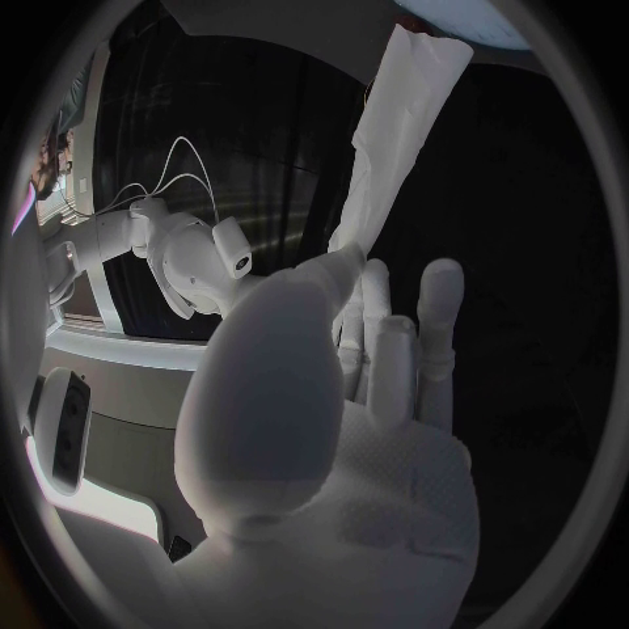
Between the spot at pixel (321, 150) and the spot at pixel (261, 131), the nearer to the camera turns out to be the spot at pixel (261, 131).
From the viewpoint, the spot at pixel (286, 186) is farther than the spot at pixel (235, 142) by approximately 23.5 cm.
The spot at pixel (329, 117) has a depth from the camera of 76.2 cm.
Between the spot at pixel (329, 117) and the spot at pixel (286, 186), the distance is 42.0 cm.
